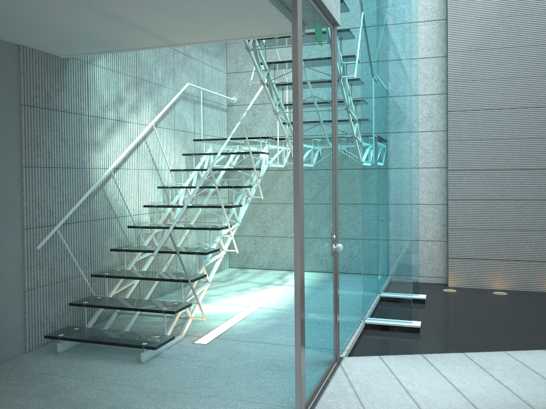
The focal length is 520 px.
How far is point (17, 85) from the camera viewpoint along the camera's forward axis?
334 cm

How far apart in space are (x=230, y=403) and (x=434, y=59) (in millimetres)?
4414

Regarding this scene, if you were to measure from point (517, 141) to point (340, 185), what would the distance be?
288 cm

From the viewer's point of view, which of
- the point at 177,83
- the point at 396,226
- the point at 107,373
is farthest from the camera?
the point at 177,83

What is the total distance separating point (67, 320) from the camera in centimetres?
380

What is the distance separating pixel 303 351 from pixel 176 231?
3.08 meters

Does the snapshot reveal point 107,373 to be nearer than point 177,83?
Yes

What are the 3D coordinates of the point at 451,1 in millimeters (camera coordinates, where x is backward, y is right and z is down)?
(-5351, 1869, -2129)

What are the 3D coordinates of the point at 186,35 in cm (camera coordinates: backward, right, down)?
(-315, -53, -103)

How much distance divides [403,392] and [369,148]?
1.92 metres

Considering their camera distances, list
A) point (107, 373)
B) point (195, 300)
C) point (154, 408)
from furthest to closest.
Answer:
point (195, 300)
point (107, 373)
point (154, 408)

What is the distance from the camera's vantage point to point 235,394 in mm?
2743

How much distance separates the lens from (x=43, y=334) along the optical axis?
3584mm

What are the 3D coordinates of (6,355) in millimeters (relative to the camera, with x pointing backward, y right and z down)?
(-3301, -1665, 944)

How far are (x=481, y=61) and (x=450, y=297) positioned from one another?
2429mm

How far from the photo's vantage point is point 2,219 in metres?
3.25

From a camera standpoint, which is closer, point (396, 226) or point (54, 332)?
point (54, 332)

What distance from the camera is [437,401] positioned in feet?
8.59

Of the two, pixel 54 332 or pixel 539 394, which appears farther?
pixel 54 332

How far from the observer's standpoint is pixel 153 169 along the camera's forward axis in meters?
4.86

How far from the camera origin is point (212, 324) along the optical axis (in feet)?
13.2

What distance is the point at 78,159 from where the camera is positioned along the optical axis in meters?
3.87

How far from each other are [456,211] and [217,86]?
3.07 metres
